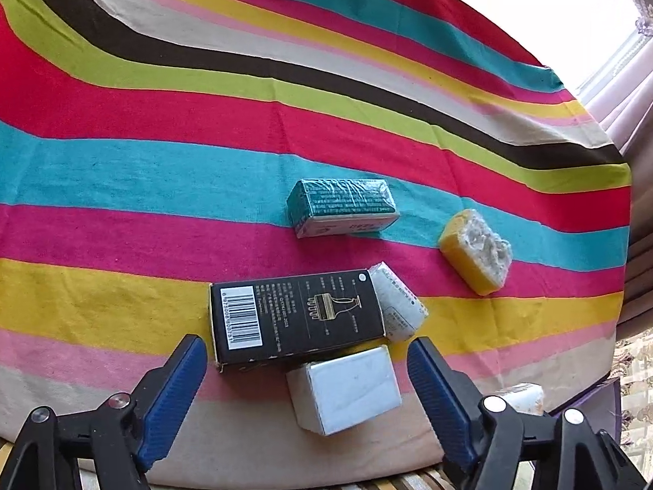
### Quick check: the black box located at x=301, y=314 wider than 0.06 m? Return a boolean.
false

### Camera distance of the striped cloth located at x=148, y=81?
0.222 m

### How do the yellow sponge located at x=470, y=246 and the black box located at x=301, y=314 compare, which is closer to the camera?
the black box

